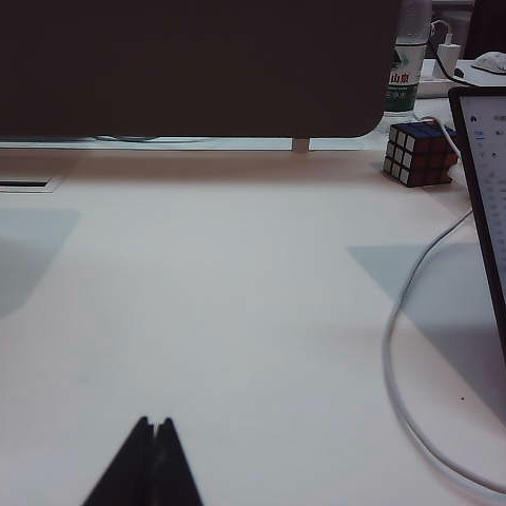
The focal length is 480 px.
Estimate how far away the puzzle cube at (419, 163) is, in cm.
57.9
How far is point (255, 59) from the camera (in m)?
0.585
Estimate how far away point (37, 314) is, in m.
0.371
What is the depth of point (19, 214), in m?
0.520
